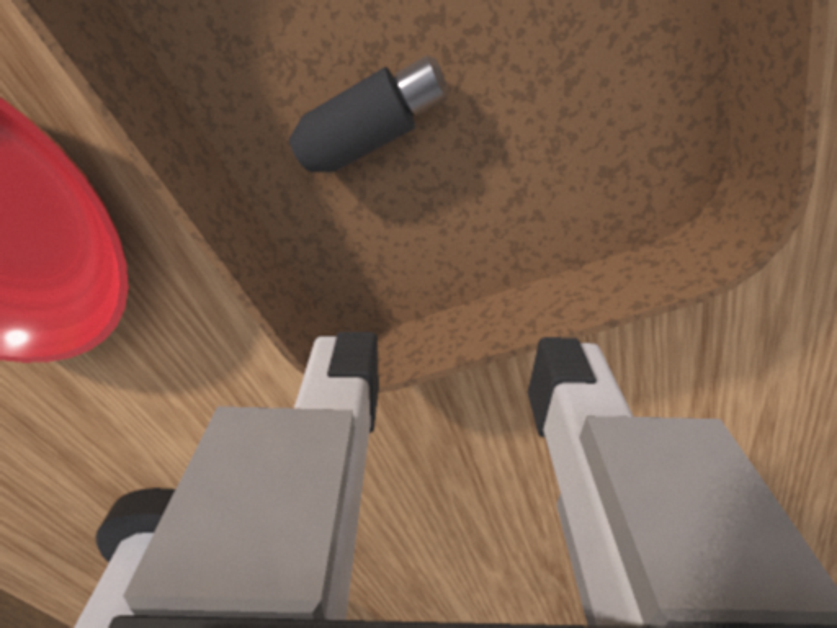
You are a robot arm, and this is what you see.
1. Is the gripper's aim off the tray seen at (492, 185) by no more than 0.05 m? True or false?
true
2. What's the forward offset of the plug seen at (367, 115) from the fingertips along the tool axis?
approximately 5.6 cm
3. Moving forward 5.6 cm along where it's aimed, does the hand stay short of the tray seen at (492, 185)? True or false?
true
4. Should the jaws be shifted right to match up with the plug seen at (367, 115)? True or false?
false
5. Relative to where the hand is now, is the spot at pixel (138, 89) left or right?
left
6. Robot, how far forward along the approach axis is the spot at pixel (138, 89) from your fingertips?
approximately 5.7 cm
